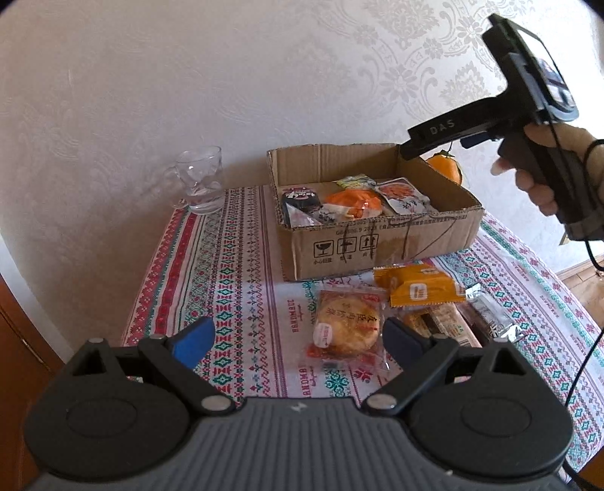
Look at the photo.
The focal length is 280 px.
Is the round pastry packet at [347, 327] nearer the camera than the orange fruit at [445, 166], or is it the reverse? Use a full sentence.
Of the round pastry packet at [347, 327] and the orange fruit at [445, 166], the shallower in depth is the round pastry packet.

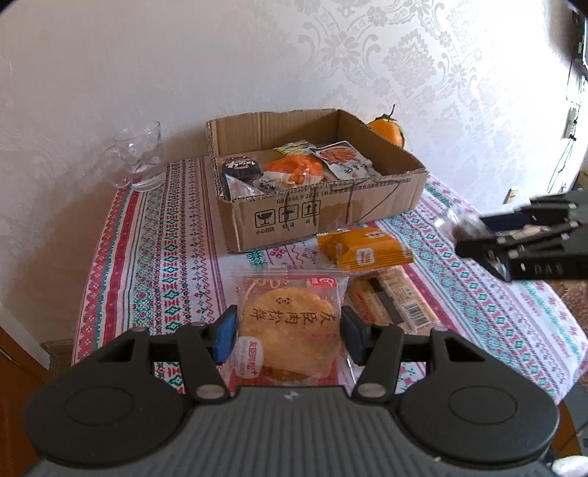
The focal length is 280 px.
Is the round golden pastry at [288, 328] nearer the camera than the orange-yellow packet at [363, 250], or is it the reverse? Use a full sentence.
Of the round golden pastry at [288, 328] and the orange-yellow packet at [363, 250], the shallower in depth is the round golden pastry.

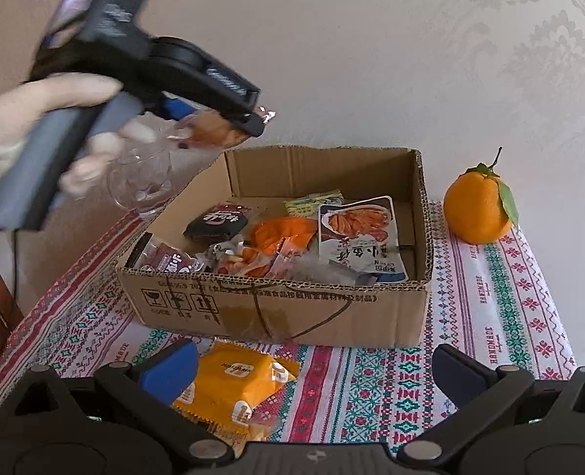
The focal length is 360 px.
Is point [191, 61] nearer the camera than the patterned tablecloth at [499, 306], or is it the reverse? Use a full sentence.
Of point [191, 61] and the patterned tablecloth at [499, 306], the shallower in depth is point [191, 61].

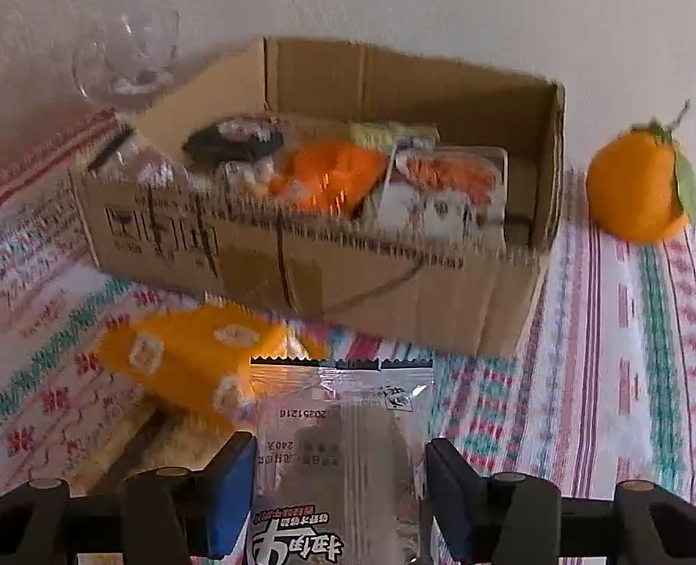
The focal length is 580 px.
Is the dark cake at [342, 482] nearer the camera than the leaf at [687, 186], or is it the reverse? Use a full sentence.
Of the dark cake at [342, 482] and the leaf at [687, 186], the shallower in depth is the dark cake.

